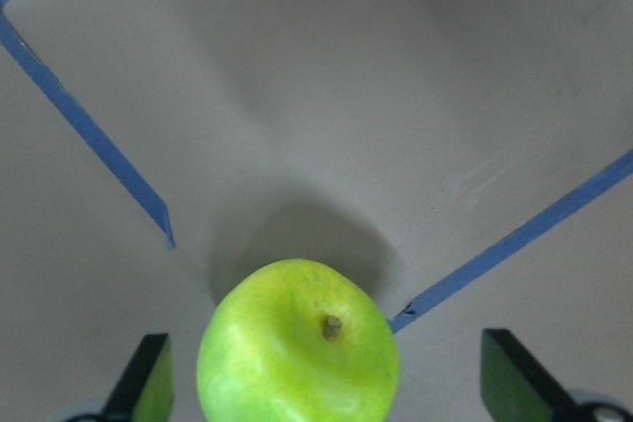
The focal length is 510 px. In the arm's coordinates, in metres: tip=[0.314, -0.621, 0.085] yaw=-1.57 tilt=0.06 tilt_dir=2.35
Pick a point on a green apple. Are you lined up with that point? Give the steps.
Green apple: pixel (299, 348)
Spot straight below the gripper: (319, 277)
Offset right in the picture ≈ -0.008 m
Offset up in the picture ≈ -0.019 m
Picture right, in the arm's axes = (cos(yaw), sin(yaw)) = (cos(-1.57), sin(-1.57)) = (0.001, -1.000)
Picture up, in the arm's axes = (-sin(yaw), cos(yaw)) = (1.000, 0.001)
Move = offset right × picture right + offset up × picture up = -0.008 × (0.001, -1.000) + (-0.019) × (1.000, 0.001) = (-0.019, 0.008) m
New position = tip + move = (0.314, -0.621) + (-0.019, 0.008) = (0.295, -0.613) m
Length of the move = √((-0.019)² + 0.008²) = 0.021 m
Lined up (within 0.02 m)? 0.021 ≥ 0.02, so no
